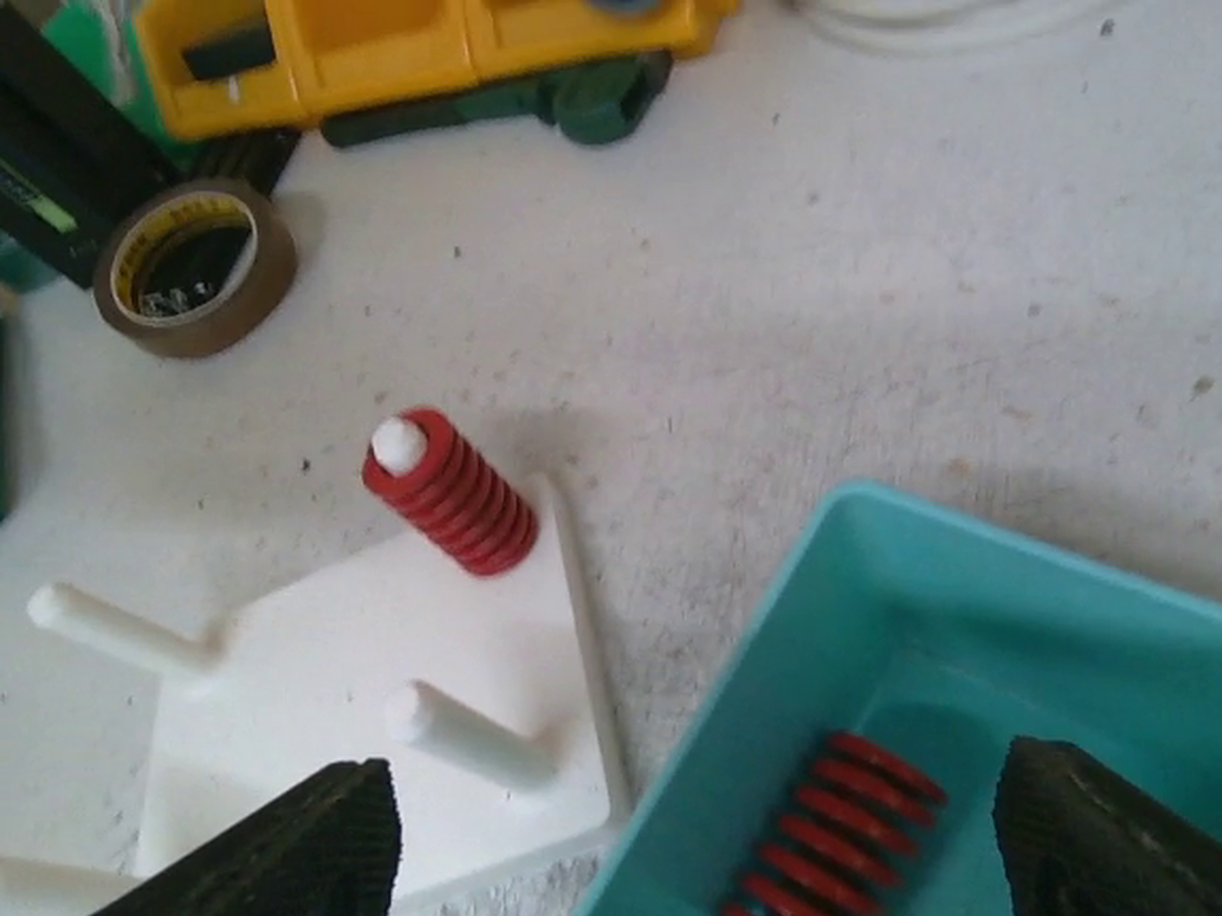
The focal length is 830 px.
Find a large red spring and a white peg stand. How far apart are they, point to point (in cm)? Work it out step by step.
Large red spring: at (800, 912), depth ~ 16.9 cm
White peg stand: at (290, 696), depth ~ 26.6 cm
Difference across the image ~ 15.2 cm
Depth difference = 26.6 - 16.9 = 9.7 cm
Straight-line distance = sqrt(difference across the image**2 + depth difference**2) = sqrt(15.2**2 + 9.7**2) = 18.0 cm
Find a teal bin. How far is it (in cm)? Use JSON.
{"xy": [923, 628], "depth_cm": 20.2}
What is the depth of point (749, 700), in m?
0.16
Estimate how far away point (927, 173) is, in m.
0.31
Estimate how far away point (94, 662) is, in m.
0.33
